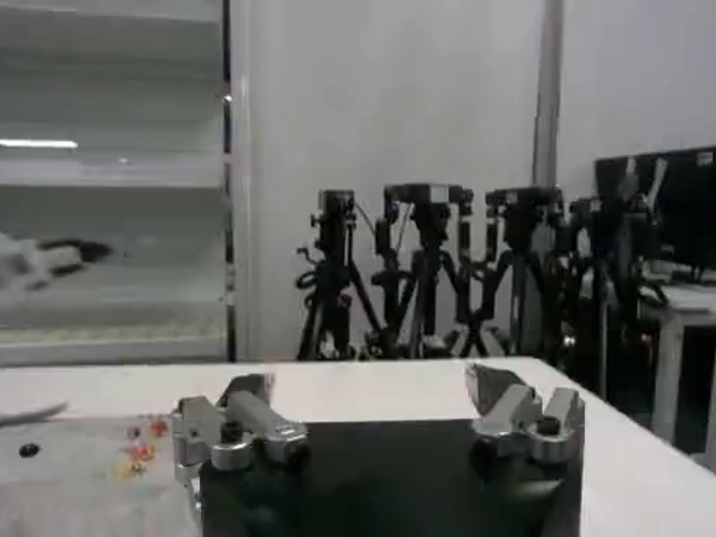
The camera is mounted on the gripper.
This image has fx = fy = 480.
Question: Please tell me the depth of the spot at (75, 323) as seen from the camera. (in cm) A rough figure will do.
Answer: 118 centimetres

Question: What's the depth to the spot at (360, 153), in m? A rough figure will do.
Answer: 1.68 metres

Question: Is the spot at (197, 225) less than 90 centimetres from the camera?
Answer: No

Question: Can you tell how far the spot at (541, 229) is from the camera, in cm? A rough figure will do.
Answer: 138 centimetres

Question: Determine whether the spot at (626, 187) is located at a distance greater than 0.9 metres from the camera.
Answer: Yes

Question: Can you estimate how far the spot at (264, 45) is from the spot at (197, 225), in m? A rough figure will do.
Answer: 0.64 metres

